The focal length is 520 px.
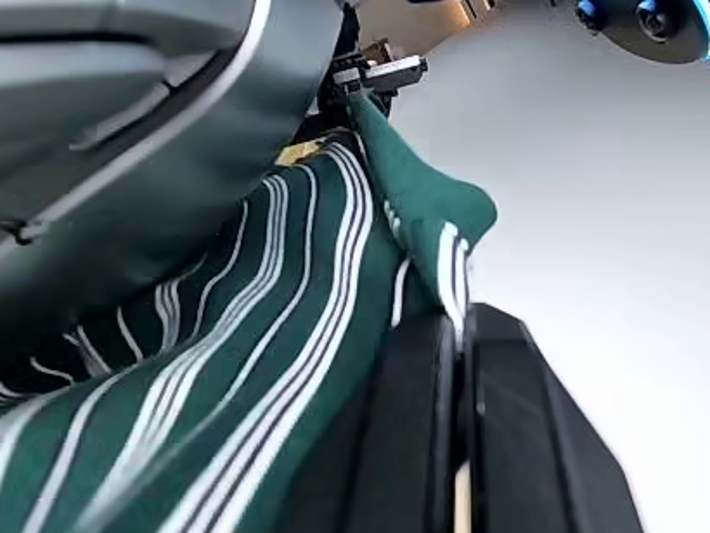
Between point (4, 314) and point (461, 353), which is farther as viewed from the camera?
point (4, 314)

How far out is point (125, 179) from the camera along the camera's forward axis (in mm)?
115

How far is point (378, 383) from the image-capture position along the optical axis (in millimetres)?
70

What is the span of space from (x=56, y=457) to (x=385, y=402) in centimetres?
7.1

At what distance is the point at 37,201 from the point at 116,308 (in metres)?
0.042

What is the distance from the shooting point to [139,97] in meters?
0.101

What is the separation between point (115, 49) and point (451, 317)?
69 millimetres

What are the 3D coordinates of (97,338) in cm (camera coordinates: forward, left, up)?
(14.3, 6.5, -1.9)

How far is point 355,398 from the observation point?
0.227ft

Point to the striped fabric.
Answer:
[248, 336]

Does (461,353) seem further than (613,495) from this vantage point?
Yes

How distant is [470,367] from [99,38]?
0.250ft

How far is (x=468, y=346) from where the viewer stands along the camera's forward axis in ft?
0.249

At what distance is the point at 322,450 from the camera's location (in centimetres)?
6.5

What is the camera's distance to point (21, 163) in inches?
3.72

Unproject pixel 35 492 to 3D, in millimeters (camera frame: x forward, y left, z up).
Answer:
(102, 58, -41)

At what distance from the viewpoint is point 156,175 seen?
0.388 feet
